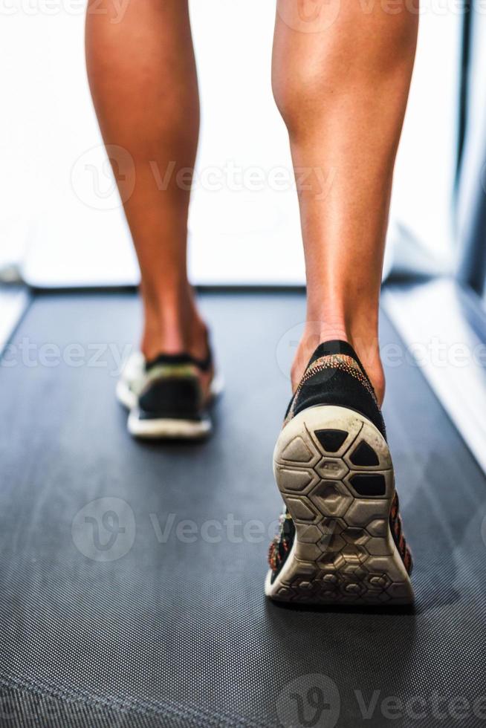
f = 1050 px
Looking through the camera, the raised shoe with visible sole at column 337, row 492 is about 716 millimeters away.
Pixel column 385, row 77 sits 749 millimeters from the camera.
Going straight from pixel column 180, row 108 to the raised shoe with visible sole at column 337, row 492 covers 407 millimeters.
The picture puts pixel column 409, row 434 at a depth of 1070 millimeters.
